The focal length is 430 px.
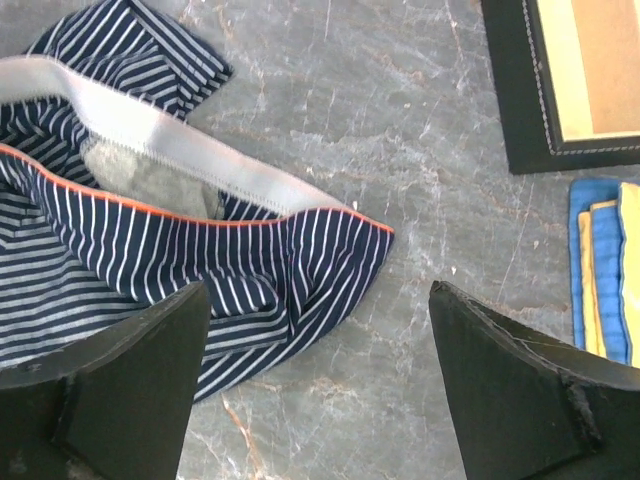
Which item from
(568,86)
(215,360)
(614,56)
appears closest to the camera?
(215,360)

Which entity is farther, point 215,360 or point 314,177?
point 314,177

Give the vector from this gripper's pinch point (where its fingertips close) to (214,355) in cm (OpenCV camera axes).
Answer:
(-5.6, 4.4, 7.9)

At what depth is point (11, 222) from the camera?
0.791ft

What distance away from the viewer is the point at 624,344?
0.795ft

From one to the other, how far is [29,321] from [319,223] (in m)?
0.168

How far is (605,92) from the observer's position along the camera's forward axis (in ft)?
0.889

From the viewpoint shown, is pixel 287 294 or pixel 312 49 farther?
pixel 312 49

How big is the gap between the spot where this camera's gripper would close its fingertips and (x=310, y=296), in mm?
95

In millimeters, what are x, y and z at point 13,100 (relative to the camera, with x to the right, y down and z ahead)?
(-170, -77, 240)

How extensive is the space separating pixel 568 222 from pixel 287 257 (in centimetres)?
18.3

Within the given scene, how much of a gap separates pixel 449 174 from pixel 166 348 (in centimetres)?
21.7

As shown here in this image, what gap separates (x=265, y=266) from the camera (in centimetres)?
24.5

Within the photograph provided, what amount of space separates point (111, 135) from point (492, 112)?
230 millimetres

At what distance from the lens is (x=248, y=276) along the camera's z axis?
0.237 m

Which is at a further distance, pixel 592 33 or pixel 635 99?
pixel 592 33

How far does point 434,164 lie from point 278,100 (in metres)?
0.106

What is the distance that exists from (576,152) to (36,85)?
298 mm

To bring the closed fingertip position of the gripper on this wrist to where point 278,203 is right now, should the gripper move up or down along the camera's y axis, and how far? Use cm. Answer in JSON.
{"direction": "up", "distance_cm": 3.9}

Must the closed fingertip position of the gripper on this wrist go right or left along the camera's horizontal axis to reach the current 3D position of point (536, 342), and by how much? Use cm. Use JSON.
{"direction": "right", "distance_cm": 4.6}

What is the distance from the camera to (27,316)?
0.235m

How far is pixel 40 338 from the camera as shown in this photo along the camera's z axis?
0.230 metres

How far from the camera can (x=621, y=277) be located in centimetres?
24.6

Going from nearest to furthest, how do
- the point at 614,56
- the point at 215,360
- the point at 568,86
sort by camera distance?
the point at 215,360
the point at 614,56
the point at 568,86

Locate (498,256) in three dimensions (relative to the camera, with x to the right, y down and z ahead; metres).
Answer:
(0.112, 0.010, 0.270)

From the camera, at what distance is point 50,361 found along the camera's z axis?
0.266 ft

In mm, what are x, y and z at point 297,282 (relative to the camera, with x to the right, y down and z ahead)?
(-12, 23, 239)
